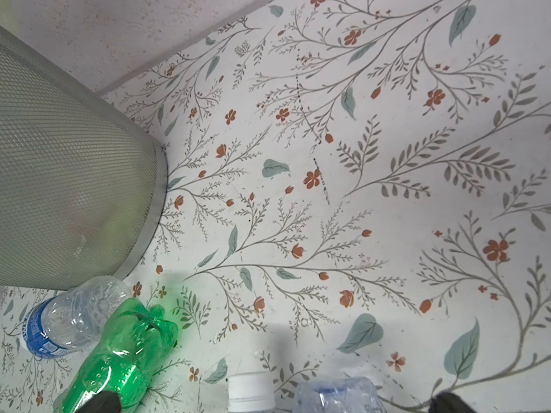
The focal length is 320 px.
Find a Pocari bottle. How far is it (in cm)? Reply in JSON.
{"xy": [65, 322], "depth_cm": 33.3}
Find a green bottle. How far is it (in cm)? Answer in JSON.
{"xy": [133, 348], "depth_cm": 27.9}
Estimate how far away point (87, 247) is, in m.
0.34
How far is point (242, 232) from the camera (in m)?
0.31
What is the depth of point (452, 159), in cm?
22.4
